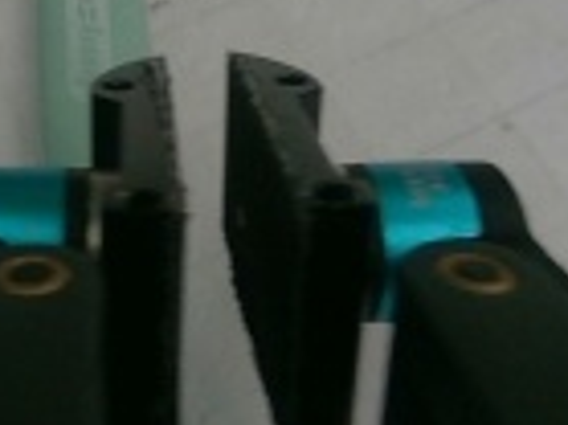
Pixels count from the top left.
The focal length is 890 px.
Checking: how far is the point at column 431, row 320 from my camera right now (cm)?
That's 7 cm.
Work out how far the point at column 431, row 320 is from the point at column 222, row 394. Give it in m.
0.07 m
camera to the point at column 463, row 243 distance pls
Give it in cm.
The point at column 463, row 243 sits about 8 cm away.
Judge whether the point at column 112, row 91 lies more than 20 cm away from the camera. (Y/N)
N
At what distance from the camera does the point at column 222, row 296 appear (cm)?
Its depth is about 13 cm.
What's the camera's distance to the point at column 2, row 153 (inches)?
I'd say 5 in.
